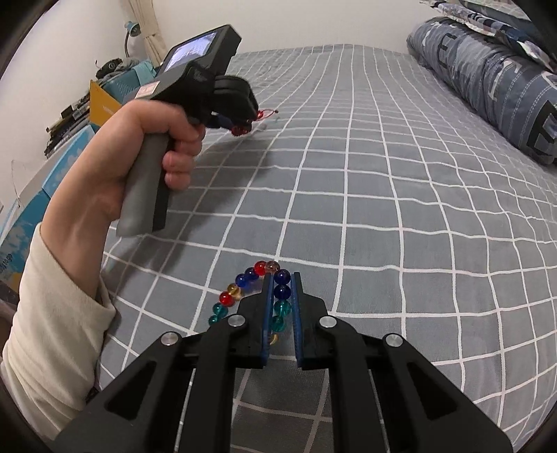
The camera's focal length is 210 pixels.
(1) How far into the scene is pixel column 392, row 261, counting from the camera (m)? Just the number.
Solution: 0.148
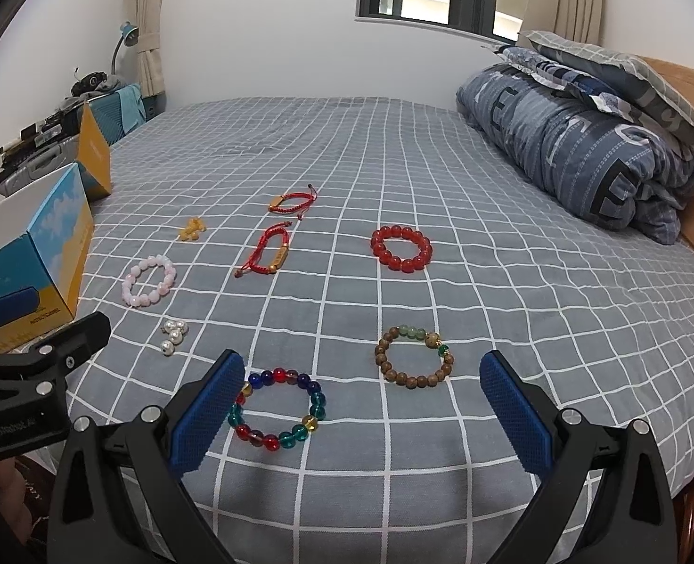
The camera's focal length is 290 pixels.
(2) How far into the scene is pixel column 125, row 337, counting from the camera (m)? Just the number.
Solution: 0.204
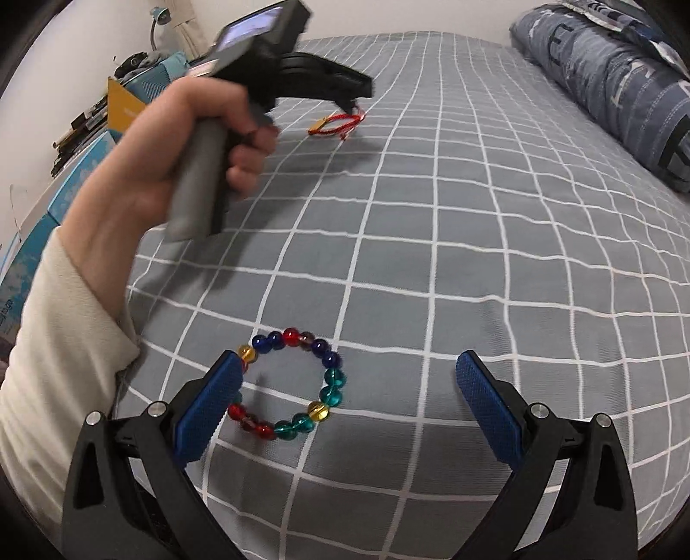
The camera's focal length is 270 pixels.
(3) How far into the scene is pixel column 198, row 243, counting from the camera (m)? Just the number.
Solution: 0.201
